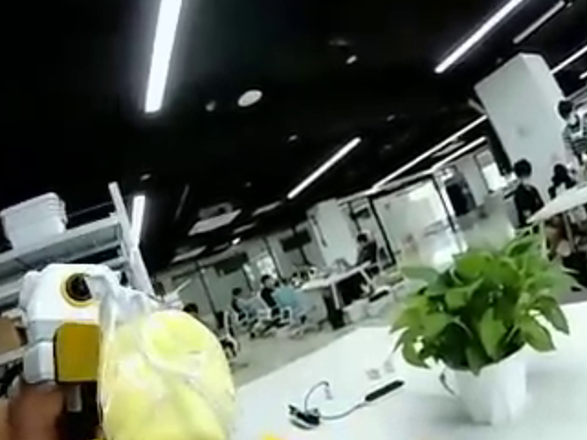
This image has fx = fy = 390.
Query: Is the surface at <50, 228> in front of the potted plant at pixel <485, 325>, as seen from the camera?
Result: No.
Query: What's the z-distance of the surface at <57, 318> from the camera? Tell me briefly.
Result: I'd estimate 22 cm.
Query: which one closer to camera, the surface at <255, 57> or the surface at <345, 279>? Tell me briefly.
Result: Closer: the surface at <255, 57>
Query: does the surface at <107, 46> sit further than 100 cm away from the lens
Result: Yes.
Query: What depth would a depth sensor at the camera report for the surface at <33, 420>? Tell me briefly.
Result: Close to 21 cm.
